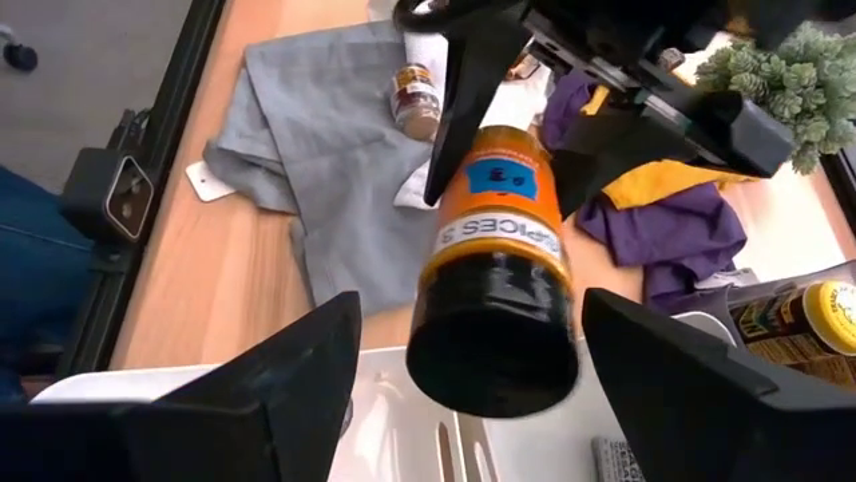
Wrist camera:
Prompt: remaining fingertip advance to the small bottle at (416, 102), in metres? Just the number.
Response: 0.286

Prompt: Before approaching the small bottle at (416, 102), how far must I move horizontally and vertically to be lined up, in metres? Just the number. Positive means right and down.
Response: [-0.017, -0.036]

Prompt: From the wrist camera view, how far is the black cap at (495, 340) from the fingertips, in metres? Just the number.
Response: 0.010

